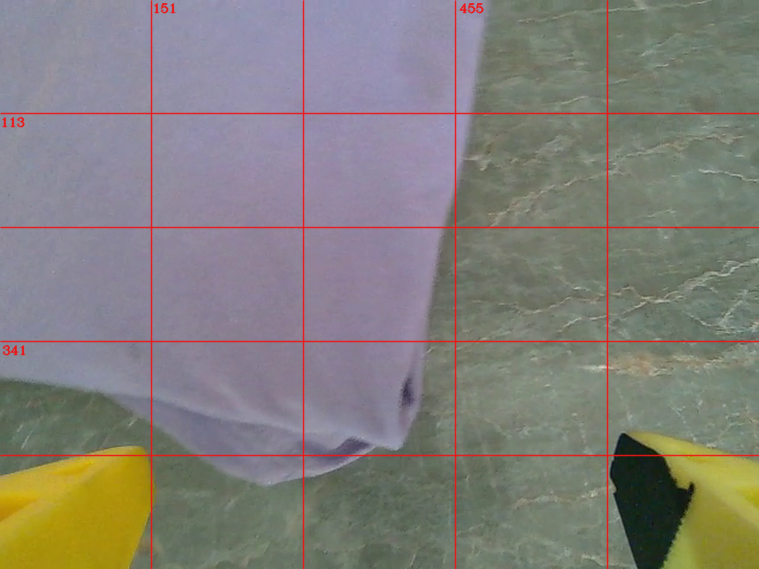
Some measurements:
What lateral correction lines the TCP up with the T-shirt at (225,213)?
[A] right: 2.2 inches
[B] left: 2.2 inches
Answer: B
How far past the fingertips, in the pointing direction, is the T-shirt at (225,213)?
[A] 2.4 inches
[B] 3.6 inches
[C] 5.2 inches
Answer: B
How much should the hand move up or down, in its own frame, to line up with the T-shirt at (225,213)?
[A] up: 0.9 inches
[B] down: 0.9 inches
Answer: A
